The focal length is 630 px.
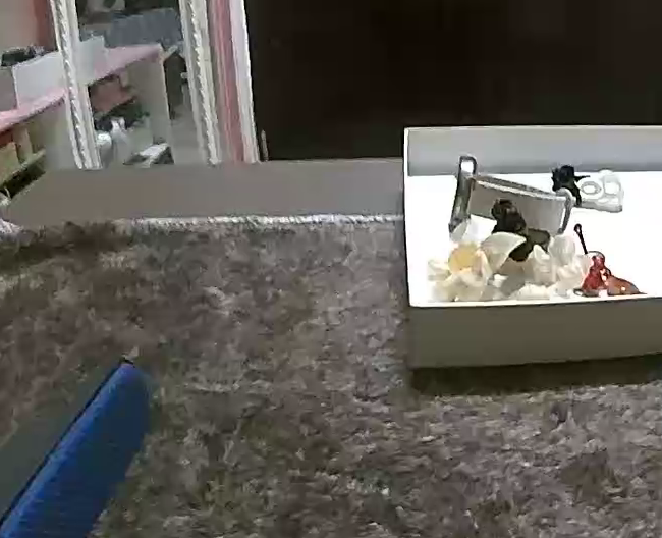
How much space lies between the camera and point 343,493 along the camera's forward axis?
21.7 centimetres

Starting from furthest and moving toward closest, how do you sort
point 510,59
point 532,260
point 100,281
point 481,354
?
point 510,59, point 100,281, point 532,260, point 481,354

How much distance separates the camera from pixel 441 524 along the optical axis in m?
0.201

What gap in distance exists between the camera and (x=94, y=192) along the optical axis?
0.505m

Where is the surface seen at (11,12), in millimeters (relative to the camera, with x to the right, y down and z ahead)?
(-931, -686, 1520)

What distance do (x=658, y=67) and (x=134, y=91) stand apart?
1.859 metres

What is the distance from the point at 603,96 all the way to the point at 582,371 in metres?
1.797

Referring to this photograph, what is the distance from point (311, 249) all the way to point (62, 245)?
171mm

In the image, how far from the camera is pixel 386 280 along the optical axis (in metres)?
0.344

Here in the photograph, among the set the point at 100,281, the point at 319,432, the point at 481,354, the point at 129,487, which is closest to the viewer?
the point at 129,487

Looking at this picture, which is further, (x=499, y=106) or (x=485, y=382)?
(x=499, y=106)

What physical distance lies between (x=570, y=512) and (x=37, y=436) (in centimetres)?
17.7

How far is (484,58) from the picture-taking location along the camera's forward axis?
1.782 metres

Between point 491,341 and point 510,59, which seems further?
point 510,59

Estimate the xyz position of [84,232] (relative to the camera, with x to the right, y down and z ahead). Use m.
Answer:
(-0.168, -0.021, 0.404)

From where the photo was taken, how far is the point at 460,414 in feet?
0.817

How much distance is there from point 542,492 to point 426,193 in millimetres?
270

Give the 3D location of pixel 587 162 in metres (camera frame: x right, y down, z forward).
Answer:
(0.199, -0.080, 0.456)

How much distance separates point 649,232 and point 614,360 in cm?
13.8

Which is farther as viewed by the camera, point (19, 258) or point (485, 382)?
point (19, 258)

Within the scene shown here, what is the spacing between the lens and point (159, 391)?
10.71 inches

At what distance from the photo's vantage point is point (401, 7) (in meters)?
1.734

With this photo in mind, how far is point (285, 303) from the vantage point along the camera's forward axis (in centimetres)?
33.1
